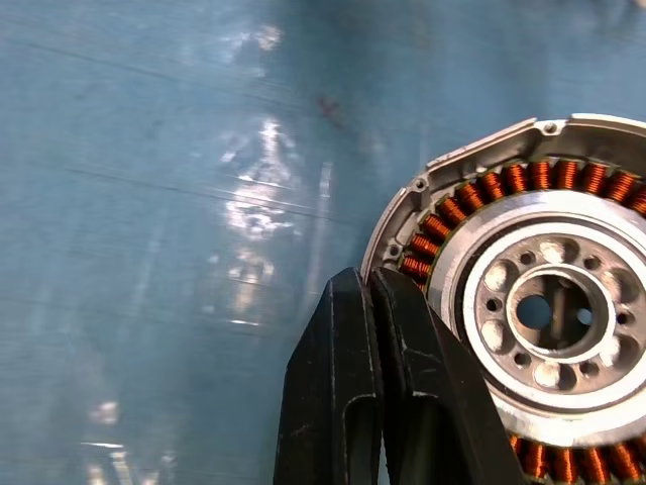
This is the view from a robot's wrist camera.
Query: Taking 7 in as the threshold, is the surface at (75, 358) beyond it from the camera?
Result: No
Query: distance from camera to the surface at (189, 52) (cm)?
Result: Around 13.6 cm
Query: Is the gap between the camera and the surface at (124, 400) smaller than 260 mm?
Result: Yes
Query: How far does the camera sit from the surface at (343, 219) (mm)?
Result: Around 134 mm
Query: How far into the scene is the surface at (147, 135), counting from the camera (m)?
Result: Around 0.126 m
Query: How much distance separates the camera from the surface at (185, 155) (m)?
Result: Around 0.127 m
